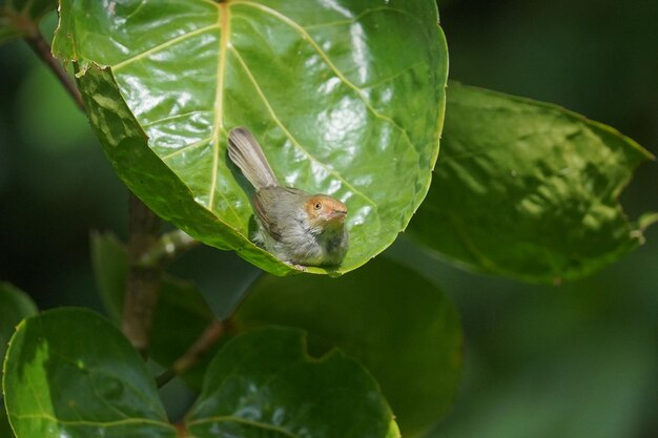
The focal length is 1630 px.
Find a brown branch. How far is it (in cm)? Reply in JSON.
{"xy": [141, 275], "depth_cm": 89.5}
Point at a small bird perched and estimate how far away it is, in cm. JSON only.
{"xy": [289, 211], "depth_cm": 86.1}
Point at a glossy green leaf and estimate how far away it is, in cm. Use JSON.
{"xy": [527, 190], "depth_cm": 89.8}
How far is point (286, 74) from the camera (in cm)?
83.7
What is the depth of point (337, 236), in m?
0.808
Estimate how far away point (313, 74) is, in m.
0.836
